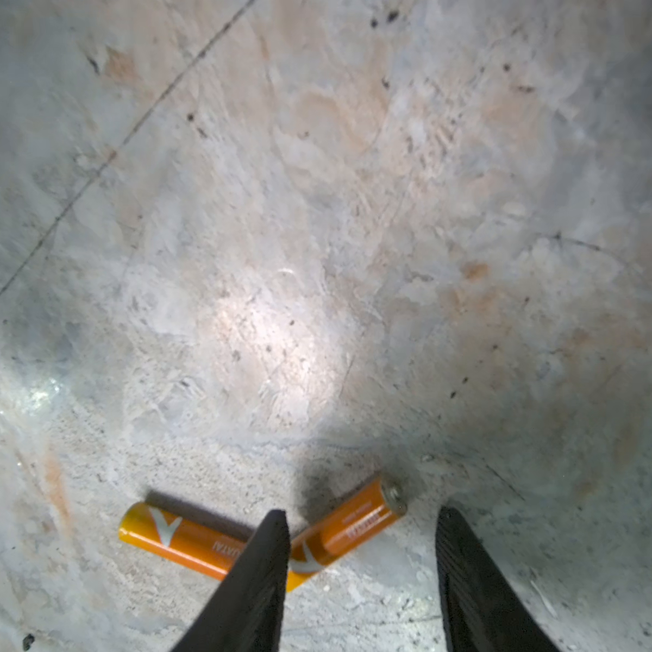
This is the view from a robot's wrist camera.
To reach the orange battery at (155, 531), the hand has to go left.
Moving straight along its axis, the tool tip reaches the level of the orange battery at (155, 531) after 0.8 centimeters.
